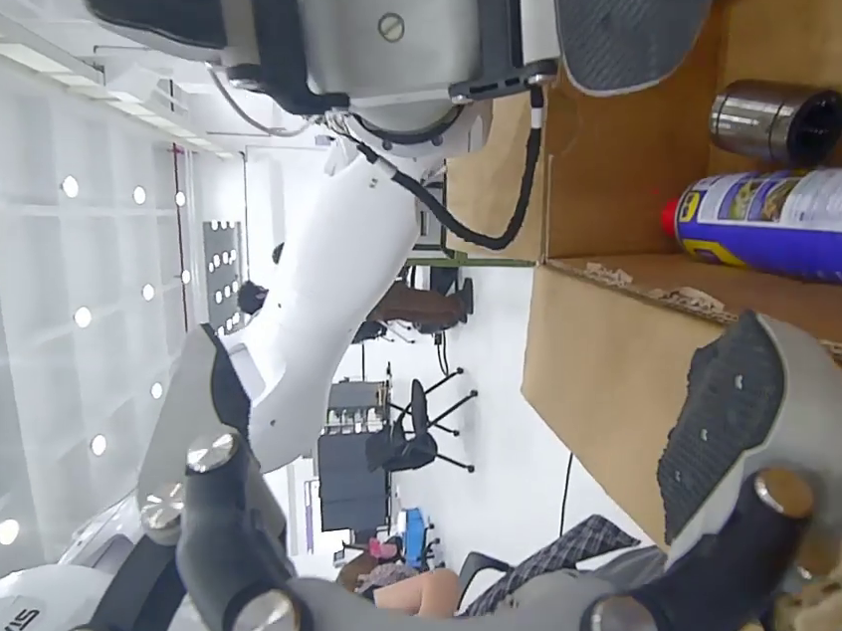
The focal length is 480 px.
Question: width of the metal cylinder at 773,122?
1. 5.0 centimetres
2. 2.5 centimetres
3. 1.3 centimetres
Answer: 1. 5.0 centimetres

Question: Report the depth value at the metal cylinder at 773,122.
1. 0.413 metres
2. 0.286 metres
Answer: 2. 0.286 metres

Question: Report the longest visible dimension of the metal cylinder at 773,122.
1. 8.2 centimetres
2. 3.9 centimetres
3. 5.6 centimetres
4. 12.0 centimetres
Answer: 1. 8.2 centimetres

